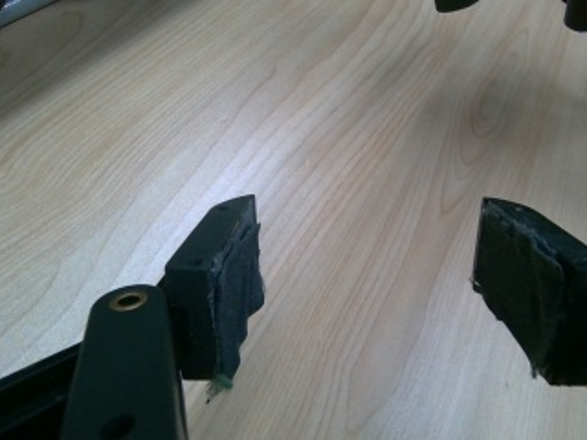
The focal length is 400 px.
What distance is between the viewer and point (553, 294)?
7.1 centimetres

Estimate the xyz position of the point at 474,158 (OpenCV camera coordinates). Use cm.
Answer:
(11.8, -4.0, 25.0)

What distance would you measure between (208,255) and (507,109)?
0.287 m

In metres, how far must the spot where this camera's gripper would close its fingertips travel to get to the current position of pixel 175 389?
0.070

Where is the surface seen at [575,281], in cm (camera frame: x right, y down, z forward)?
(5.0, 1.1, 6.6)

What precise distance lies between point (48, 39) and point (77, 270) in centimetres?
12.3

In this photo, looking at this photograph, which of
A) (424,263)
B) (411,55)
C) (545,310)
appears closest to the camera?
(545,310)

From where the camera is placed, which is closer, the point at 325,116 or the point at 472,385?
the point at 472,385

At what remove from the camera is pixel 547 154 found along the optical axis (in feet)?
0.896

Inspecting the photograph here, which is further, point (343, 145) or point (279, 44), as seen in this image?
point (279, 44)

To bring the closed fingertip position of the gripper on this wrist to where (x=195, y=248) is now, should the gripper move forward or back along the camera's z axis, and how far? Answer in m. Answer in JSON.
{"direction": "back", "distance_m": 0.031}

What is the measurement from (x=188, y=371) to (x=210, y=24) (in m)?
0.220

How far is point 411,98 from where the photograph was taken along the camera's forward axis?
0.852ft

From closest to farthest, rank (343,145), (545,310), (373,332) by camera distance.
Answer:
1. (545,310)
2. (373,332)
3. (343,145)

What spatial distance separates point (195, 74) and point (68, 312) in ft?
0.442

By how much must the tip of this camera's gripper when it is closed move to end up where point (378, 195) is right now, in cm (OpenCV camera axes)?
(2.7, -1.6, 10.5)

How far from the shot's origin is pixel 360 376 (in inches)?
6.65

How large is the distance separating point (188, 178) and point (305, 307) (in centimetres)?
8.1

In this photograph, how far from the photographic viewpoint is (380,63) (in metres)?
0.267

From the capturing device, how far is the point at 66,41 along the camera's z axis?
209mm

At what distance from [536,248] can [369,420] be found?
117mm

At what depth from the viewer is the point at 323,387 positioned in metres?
0.163

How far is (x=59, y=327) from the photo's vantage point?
0.151 m

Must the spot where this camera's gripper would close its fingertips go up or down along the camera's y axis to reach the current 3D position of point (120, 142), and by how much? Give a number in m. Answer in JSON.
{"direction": "up", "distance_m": 0.038}

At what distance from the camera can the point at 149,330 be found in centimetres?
6.4

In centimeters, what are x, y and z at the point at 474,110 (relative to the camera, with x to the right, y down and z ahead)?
(12.9, -7.8, 27.2)

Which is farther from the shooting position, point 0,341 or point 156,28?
point 156,28
